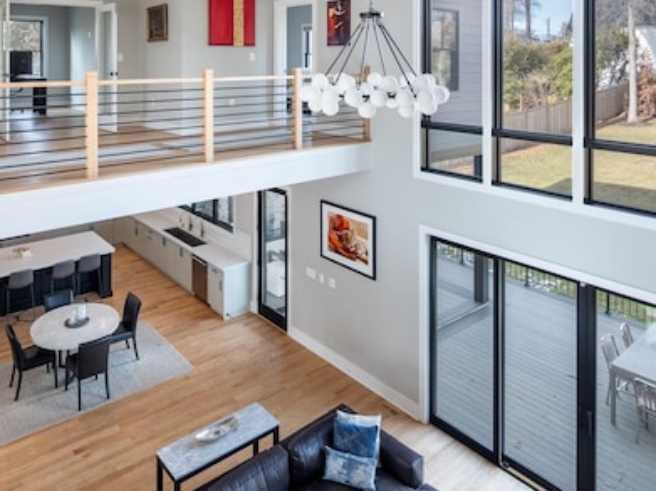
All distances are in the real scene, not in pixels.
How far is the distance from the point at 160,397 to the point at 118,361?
1.16m

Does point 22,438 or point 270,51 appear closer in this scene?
point 22,438

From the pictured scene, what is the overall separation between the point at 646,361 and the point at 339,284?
360cm

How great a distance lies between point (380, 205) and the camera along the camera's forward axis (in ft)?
23.3

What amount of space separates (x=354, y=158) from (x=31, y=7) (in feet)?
29.8

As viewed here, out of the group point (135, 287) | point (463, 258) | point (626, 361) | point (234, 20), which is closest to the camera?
point (626, 361)

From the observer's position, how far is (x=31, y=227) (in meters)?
4.48

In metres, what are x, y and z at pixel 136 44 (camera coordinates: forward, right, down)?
(8.87, -3.08, -3.25)

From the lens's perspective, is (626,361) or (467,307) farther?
(467,307)

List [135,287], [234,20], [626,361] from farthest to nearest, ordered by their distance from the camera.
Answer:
[135,287] > [234,20] > [626,361]

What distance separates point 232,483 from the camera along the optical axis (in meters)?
4.75

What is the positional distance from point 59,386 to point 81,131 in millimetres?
3805

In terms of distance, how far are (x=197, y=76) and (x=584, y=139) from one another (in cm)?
520

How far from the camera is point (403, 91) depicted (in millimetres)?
3484

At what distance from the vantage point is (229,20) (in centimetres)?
817

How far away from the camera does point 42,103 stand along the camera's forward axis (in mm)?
11829

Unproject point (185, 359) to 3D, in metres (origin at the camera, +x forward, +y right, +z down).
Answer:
(8.02, -1.99, 1.58)

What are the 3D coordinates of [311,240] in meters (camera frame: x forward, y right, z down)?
(8.22, -0.26, -0.08)

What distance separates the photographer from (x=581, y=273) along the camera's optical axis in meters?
5.42

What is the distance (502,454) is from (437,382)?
0.96m

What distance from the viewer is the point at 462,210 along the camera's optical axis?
625cm

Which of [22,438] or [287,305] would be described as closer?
[22,438]

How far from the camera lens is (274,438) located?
5.68 m
